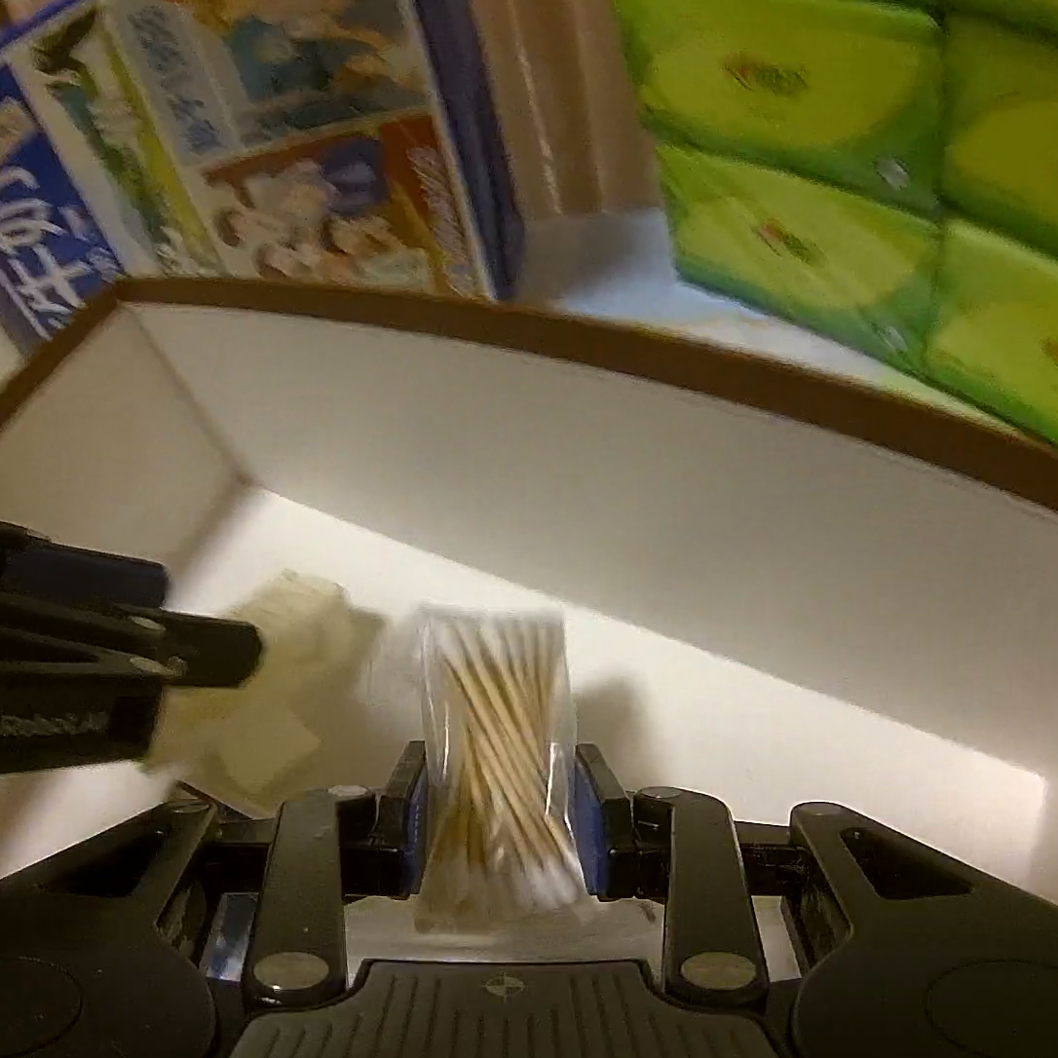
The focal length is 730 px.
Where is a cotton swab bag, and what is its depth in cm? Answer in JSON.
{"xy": [497, 741], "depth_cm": 13.7}
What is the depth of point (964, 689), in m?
0.165
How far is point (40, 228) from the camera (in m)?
0.286
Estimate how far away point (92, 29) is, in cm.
19.9
